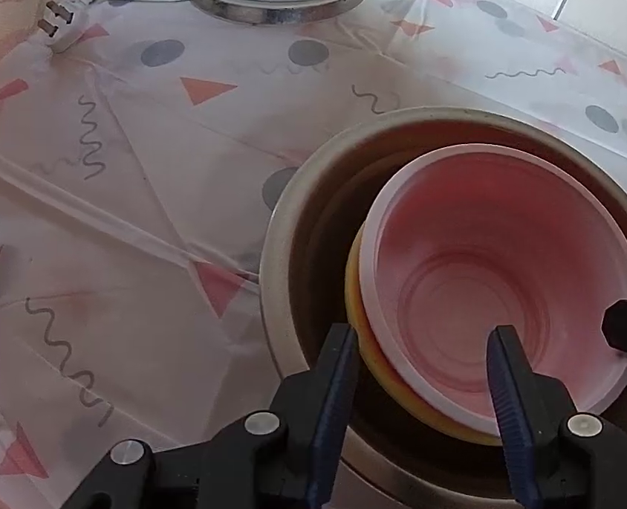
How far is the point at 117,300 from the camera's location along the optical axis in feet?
0.637

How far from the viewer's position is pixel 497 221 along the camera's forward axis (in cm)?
18.8

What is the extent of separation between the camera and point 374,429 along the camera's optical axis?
0.133m

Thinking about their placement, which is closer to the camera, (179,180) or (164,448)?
(164,448)

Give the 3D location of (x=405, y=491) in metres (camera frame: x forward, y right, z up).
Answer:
(0.117, 0.023, -0.069)

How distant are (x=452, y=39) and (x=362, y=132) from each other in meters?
0.193

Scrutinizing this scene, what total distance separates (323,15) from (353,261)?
242 millimetres

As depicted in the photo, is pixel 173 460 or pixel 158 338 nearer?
pixel 173 460

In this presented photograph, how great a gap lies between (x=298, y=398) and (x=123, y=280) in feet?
0.446

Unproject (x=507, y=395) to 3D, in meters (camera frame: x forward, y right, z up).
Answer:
(0.089, 0.040, -0.031)

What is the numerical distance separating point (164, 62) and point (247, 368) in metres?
0.206

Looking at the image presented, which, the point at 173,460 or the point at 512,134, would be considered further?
the point at 512,134

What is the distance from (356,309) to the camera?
0.145 meters

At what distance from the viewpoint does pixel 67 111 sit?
0.817ft

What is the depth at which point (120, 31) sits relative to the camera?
0.954ft

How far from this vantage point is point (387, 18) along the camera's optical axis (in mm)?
320

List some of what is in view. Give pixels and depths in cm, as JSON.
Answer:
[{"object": "metal bowl", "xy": [290, 233], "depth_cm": 15.9}, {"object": "yellow bowl", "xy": [353, 294], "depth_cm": 14.7}, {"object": "pink bowl", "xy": [499, 285], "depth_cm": 19.6}]

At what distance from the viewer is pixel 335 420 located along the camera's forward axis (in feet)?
0.301
